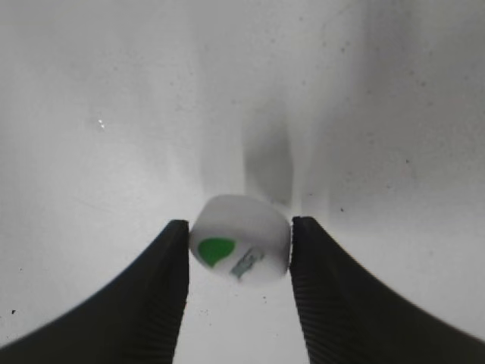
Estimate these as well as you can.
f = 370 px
Q1. Estimate the distance from the fingertips to the cap near (241, 246). Give it in centimetres. Tell me briefly.
A1. Around 1.6 cm to the cap near (241, 246).

